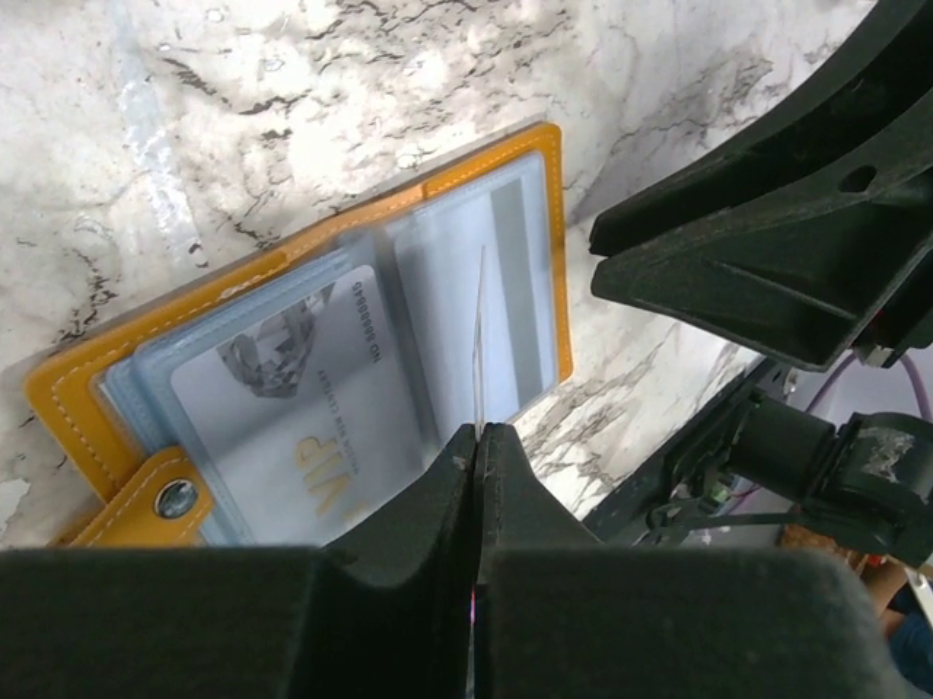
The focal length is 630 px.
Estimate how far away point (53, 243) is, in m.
0.117
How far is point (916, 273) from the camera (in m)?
0.188
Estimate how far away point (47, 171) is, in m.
0.112
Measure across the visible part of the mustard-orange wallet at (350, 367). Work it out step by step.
Actual size ≈ 15.2 cm
Opposite edges: (95, 491), (564, 265)
Size in the image = sqrt((564 - 95)^2 + (491 - 265)^2) = 521 px
